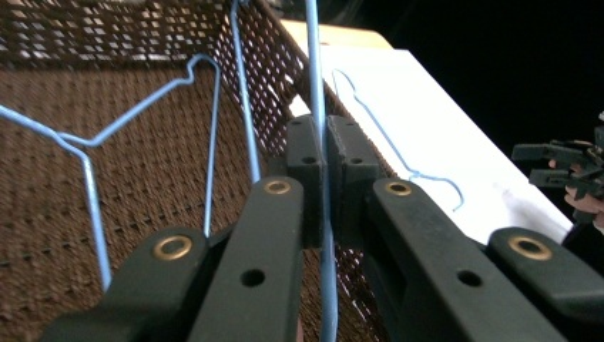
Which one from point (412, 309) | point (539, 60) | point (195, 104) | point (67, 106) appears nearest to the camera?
point (412, 309)

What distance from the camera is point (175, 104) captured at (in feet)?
1.062

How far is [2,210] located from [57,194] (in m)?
0.030

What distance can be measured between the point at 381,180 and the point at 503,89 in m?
1.235

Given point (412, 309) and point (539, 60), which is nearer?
point (412, 309)

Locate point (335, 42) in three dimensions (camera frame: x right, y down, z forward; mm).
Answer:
(69, -265, 633)

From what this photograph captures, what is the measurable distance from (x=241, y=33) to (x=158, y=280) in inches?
12.80

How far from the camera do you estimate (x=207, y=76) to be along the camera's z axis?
371 millimetres

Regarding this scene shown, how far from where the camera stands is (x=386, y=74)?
0.619 m

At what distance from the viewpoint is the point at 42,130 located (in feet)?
0.802

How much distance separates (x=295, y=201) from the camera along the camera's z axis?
74 mm

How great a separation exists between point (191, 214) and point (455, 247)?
9.29 inches

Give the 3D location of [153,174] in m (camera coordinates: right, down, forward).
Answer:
(-0.129, 0.003, 0.266)

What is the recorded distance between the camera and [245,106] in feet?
1.117

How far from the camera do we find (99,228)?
223mm

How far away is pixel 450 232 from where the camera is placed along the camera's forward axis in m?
0.064

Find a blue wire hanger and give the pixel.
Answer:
(315, 79)

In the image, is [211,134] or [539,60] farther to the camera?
[539,60]
